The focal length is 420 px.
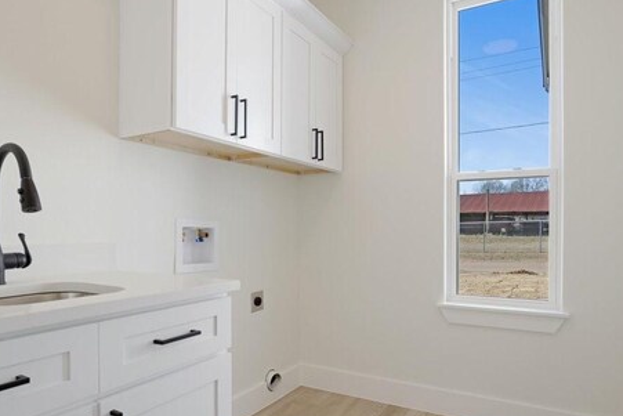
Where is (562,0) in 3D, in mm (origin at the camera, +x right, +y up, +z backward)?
(1293, 1058, -2291)

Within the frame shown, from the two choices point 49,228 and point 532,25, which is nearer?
point 49,228

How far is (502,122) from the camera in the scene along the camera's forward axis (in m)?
2.50

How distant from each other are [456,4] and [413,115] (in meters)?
0.70

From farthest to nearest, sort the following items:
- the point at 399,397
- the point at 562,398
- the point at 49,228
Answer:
the point at 399,397, the point at 562,398, the point at 49,228

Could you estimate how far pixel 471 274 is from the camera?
250 centimetres

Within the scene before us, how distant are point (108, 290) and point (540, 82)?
2.39m

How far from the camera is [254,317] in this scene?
2.47 meters

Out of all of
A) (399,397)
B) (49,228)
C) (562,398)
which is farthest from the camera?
(399,397)

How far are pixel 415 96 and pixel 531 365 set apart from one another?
65.3 inches

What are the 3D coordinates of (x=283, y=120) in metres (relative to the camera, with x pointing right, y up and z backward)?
(-0.14, 0.44, -2.23)

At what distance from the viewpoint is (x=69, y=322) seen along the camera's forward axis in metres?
0.83

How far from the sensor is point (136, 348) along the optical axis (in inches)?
38.5

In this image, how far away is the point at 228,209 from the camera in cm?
230

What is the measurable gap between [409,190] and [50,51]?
6.27 ft

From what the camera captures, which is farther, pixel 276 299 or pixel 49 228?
pixel 276 299

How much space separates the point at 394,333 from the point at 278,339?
74cm

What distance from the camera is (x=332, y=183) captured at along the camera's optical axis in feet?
9.38

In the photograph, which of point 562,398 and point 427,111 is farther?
point 427,111

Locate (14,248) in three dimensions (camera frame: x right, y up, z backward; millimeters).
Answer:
(-960, -131, -1350)

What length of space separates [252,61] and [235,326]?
4.50 feet

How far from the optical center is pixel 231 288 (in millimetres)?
1253

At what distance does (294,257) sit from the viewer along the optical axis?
291cm
